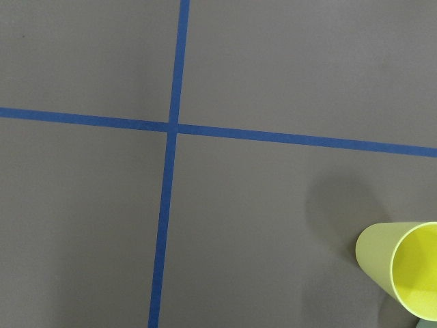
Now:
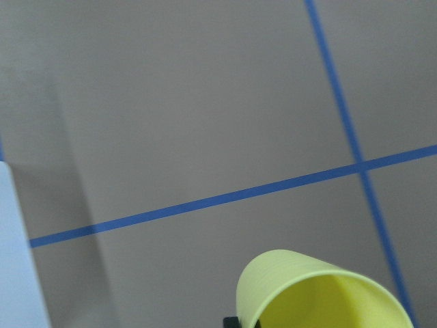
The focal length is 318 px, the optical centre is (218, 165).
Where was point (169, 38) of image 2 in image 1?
out of view
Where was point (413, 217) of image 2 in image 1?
[205, 193]
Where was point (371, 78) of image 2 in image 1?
[214, 46]
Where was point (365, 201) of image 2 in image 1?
[165, 164]
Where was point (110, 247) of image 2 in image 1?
out of view
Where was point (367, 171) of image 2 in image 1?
[175, 134]
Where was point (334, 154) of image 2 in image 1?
[152, 108]
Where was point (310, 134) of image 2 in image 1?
[135, 79]
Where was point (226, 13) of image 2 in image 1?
out of view
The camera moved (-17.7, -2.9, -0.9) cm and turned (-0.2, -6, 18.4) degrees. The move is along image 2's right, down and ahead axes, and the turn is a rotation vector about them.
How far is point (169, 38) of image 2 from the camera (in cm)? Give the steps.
Match in image 1: out of view, so can't triangulate
Depth by eye: about 36.7 cm
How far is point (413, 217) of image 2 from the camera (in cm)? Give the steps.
Match in image 1: (205, 193)
Lens distortion: small
Corrected for the turn = (205, 193) rotated by (0.2, 6, -18.4) degrees = (247, 189)
Shift in x = 247 - 413 = -166 px
Pixels from centre = 247 - 218 = 29 px
Depth = (focal length * move right - pixels from centre * move ahead) / shift = (318 * (-17.7) - 29 * (-0.9)) / (-166) = (-5628.6 - (-26.1)) / (-166) = -5602.5 / (-166) = 33.8 cm
